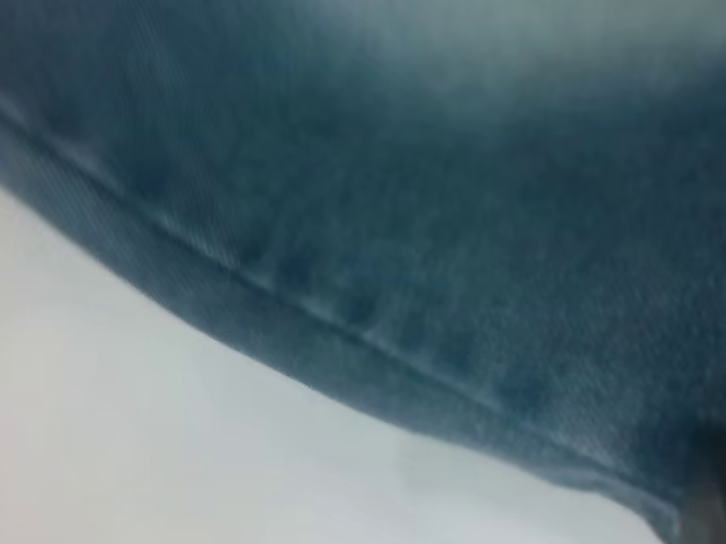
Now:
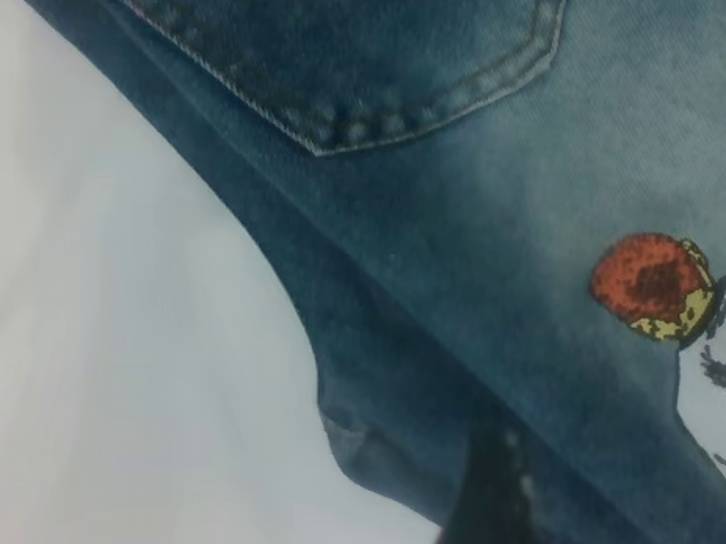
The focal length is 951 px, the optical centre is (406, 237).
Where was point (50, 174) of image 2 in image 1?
out of view
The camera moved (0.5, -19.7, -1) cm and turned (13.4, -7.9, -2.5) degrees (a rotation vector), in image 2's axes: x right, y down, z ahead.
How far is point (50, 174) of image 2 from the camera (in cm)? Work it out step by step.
Same point in image 1: out of view, so can't triangulate
Depth ≈ 27.7 cm
